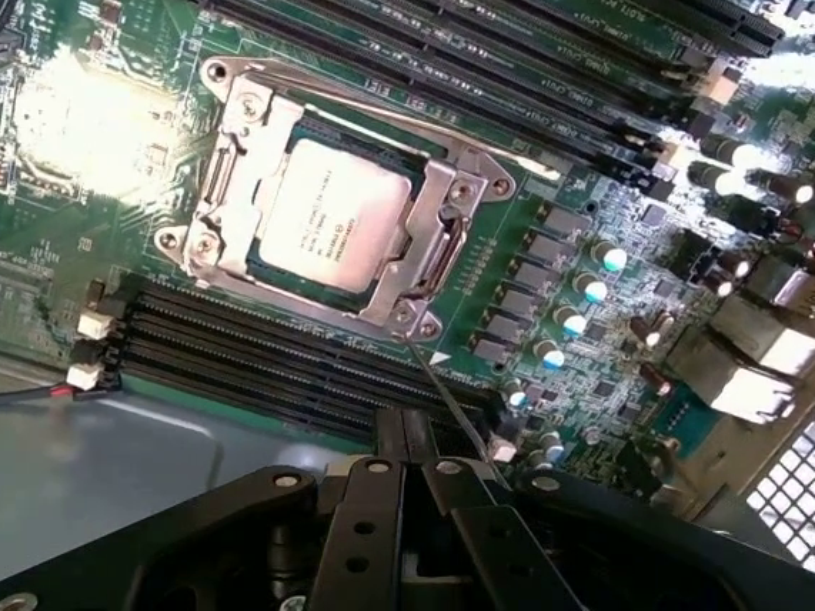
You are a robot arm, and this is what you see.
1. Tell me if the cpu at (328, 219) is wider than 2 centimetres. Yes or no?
yes
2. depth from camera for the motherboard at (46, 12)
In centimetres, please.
roughly 15.6 centimetres
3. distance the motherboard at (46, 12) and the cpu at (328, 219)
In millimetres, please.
roughly 99 millimetres
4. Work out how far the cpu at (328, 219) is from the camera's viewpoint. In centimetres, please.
roughly 17.5 centimetres
